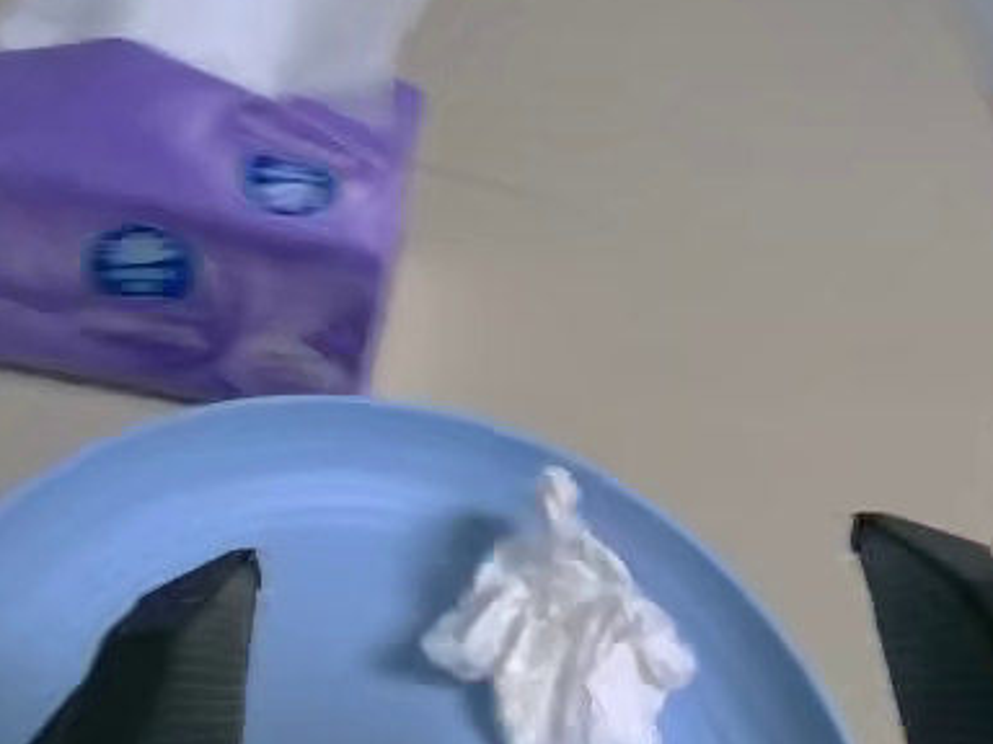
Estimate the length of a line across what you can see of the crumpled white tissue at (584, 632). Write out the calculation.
Real span ≈ 4.3 cm
Endpoints: (494, 707), (639, 587)
Apparent span = sqrt((639 - 494)^2 + (707 - 587)^2) = 188 px
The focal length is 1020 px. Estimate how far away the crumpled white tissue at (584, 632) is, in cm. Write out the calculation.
Depth = focal length * real span / apparent span = 1020 * 4.3 / 188 = 23.3 cm
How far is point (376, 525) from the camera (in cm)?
24.9
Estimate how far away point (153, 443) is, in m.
0.23
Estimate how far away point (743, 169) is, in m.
0.43
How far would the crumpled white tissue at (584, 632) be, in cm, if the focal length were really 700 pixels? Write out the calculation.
Depth = focal length * real span / apparent span = 700 * 4.3 / 188 = 16.0 cm
